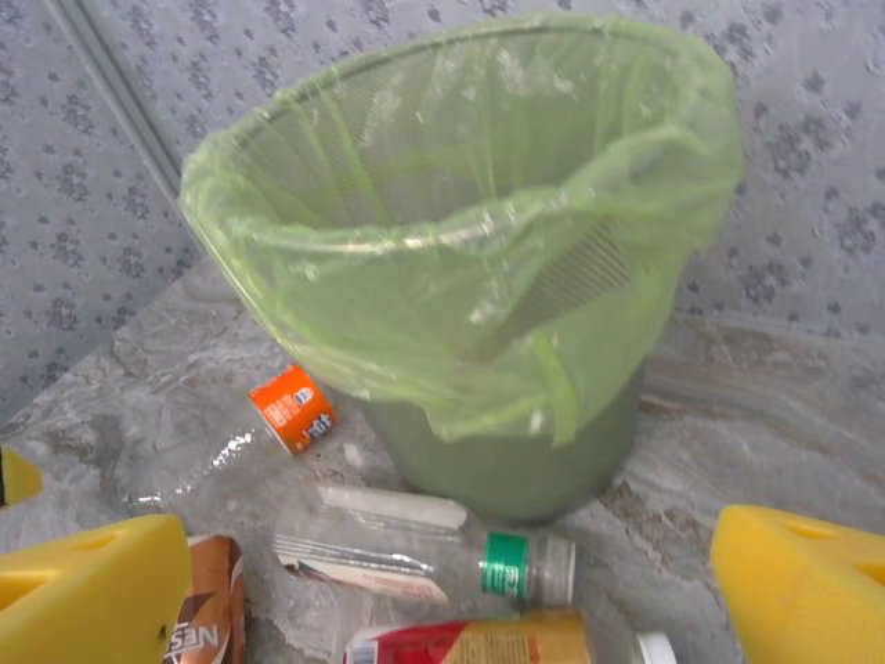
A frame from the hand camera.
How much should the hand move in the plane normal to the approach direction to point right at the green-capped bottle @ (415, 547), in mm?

The alignment correction needed for the green-capped bottle @ (415, 547) in gripper coordinates is 19 mm to the left and 208 mm down.

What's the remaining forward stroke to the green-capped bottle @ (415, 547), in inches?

The green-capped bottle @ (415, 547) lies ahead of the gripper tips, along the gripper axis, by 7.6 in.

